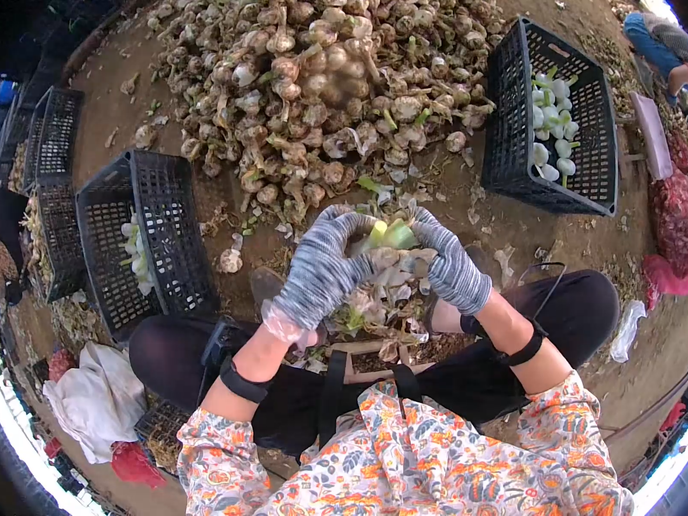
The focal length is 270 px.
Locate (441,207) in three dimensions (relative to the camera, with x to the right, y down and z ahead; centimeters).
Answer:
(24.0, -12.5, 61.4)

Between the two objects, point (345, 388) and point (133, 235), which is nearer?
point (345, 388)

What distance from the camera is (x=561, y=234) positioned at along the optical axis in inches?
23.01

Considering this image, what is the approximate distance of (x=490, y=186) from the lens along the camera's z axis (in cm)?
57.4

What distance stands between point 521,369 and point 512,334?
0.071m

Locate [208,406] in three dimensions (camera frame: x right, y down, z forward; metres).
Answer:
(-0.165, 0.177, 0.250)

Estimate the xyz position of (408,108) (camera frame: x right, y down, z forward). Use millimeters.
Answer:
(127, -300, 458)

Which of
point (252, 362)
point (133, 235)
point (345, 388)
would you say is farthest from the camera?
point (133, 235)

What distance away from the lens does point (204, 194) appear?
64.6cm

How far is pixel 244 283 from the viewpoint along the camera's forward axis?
679 millimetres

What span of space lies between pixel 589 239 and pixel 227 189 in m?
1.115

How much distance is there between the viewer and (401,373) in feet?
1.394

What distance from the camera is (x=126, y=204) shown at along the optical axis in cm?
64.9

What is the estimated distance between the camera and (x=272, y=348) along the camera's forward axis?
0.248 metres

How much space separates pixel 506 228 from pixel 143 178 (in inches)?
35.69

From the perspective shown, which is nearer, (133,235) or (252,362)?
(252,362)

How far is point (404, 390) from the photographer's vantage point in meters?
0.384

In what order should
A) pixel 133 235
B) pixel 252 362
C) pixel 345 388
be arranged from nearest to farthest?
pixel 252 362
pixel 345 388
pixel 133 235

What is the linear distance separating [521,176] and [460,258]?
0.373m

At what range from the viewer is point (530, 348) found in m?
0.243

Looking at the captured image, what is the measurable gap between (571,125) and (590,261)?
0.444 metres

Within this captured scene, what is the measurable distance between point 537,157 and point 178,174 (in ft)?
3.094
